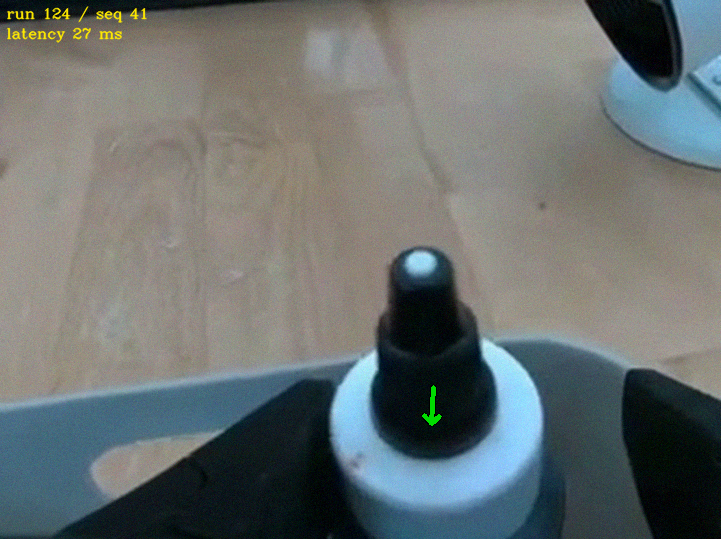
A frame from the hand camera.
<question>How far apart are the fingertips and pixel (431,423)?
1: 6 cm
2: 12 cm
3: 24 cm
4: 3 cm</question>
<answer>4</answer>
